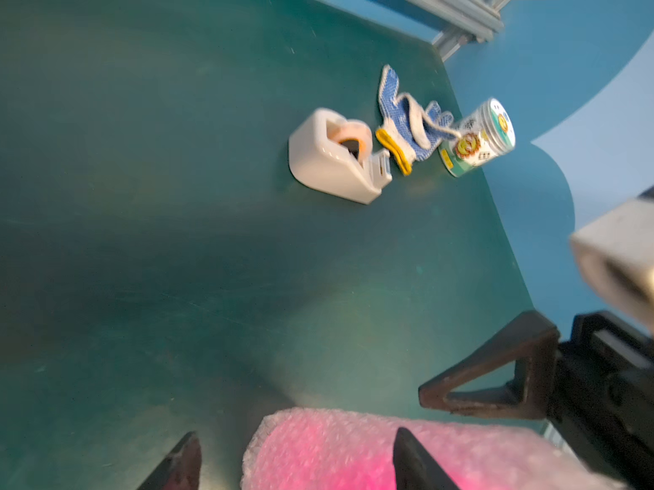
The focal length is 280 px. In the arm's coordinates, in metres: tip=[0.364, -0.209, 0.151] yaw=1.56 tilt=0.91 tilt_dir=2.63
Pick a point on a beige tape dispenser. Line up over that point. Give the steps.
Beige tape dispenser: pixel (330, 168)
Where the gripper would land: (202, 384)
Gap right in the picture ≈ 0.097 m
Gap up in the picture ≈ 0.181 m
Picture right, in the arm's axes = (cos(yaw), sin(yaw)) = (cos(1.56), sin(1.56)) = (0.011, 1.000)
Picture up, in the arm's axes = (-sin(yaw), cos(yaw)) = (-1.000, 0.011)
Move = gap right × picture right + gap up × picture up = 0.097 × (0.011, 1.000) + 0.181 × (-1.000, 0.011) = (-0.180, 0.099) m
Goal = tip + move = (0.364, -0.209) + (-0.180, 0.099) = (0.184, -0.110) m
Distance to move = √((-0.180)² + 0.099²) = 0.205 m
Lined up to begin with (within 0.02 m)? 0.205 ≥ 0.02, so no
